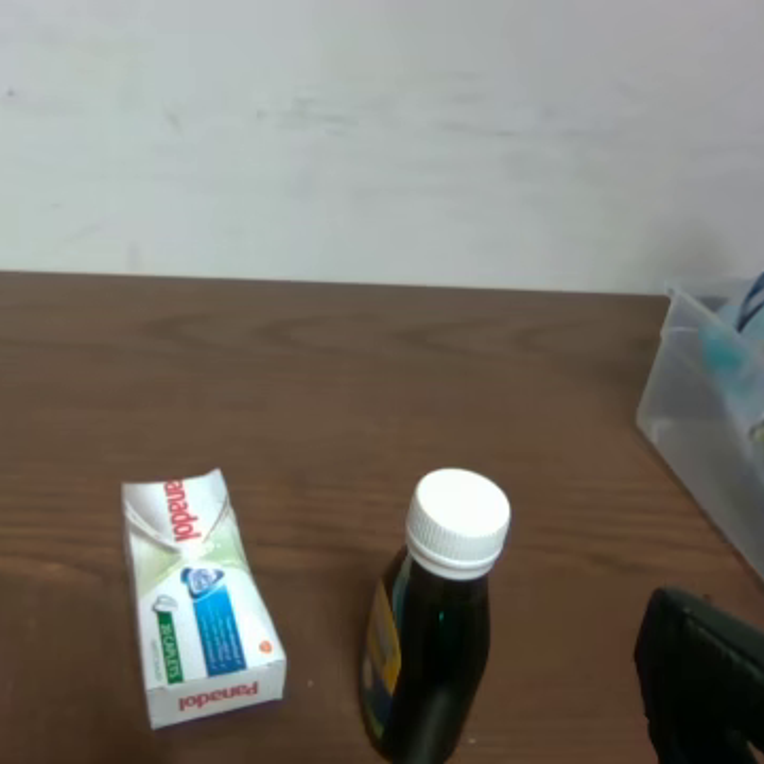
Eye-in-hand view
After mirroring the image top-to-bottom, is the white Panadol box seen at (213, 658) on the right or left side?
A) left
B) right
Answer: A) left
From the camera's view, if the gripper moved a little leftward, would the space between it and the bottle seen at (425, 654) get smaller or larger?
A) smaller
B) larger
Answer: B) larger
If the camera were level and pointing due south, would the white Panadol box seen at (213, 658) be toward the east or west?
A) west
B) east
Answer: B) east
